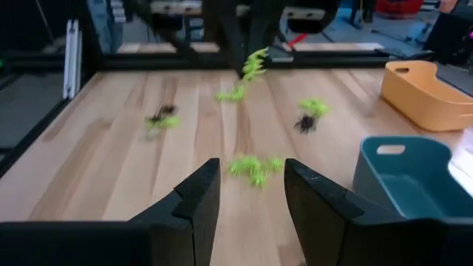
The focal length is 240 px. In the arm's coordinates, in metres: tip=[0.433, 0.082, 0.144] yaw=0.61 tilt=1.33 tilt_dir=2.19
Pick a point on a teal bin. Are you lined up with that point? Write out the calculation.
Teal bin: at (403, 179)
Going straight down, the gripper lands: below the image
Offset right in the image: about 0.195 m
Offset up in the image: about 0.129 m
Image right, in the arm's axes = (cos(yaw), sin(yaw)) = (cos(0.61), sin(0.61)) = (0.820, 0.573)
Image up, in the arm's axes = (-sin(yaw), cos(yaw)) = (-0.573, 0.820)
Move = offset right * image right + offset up * image up = 0.195 * (0.820, 0.573) + 0.129 * (-0.573, 0.820) = (0.086, 0.218) m
Target = tip + move = (0.433, 0.082) + (0.086, 0.218) = (0.519, 0.300) m
Length of the move = sqrt(0.086^2 + 0.218^2) = 0.234 m
Lined up (within 0.02 m)? 0.234 >= 0.02, so no
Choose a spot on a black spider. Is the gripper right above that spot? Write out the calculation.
Black spider: at (306, 125)
Going straight down, the gripper lands: below the image
Offset right in the image: about 0.102 m
Offset up in the image: about 0.244 m
Image right, in the arm's axes = (cos(yaw), sin(yaw)) = (cos(0.61), sin(0.61)) = (0.820, 0.573)
Image up, in the arm's axes = (-sin(yaw), cos(yaw)) = (-0.573, 0.820)
Move = offset right * image right + offset up * image up = 0.102 * (0.820, 0.573) + 0.244 * (-0.573, 0.820) = (-0.056, 0.259) m
Target = tip + move = (0.433, 0.082) + (-0.056, 0.259) = (0.377, 0.341) m
Length of the move = sqrt((-0.056)^2 + 0.259^2) = 0.265 m
Lined up (within 0.02 m)? 0.265 >= 0.02, so no
